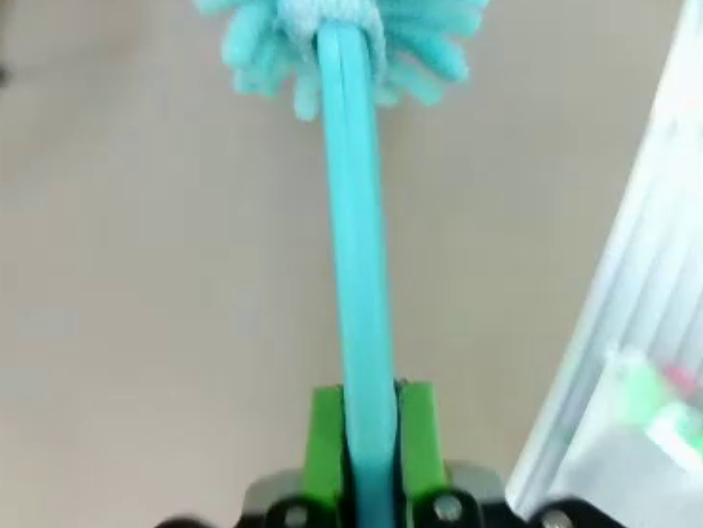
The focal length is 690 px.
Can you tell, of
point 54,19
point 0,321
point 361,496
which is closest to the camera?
point 361,496

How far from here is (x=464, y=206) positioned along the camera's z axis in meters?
0.41

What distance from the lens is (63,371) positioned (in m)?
0.43

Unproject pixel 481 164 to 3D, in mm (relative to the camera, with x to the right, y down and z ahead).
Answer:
(78, -59, 404)

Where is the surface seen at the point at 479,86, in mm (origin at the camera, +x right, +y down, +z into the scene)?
(76, -104, 394)

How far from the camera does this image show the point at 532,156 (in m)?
0.40

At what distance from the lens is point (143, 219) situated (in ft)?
1.35

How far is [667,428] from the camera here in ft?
1.77

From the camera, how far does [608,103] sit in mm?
395

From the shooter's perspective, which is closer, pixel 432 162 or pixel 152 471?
pixel 432 162

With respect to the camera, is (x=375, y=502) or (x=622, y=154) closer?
(x=375, y=502)

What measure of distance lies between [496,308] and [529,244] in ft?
0.15

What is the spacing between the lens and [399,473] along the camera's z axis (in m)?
0.12

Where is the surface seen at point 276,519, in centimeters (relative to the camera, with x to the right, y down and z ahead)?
(-1.1, 4.0, 10.3)

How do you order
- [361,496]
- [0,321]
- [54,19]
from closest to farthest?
[361,496], [54,19], [0,321]

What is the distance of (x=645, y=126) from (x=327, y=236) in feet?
0.69

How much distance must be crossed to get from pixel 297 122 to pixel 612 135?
19.3cm

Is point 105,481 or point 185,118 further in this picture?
point 105,481

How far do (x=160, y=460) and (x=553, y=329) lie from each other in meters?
0.27

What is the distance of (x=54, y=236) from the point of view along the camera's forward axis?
415 mm

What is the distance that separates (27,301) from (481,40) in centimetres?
33.4

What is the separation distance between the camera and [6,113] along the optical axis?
39.9cm

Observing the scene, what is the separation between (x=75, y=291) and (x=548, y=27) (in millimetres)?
339
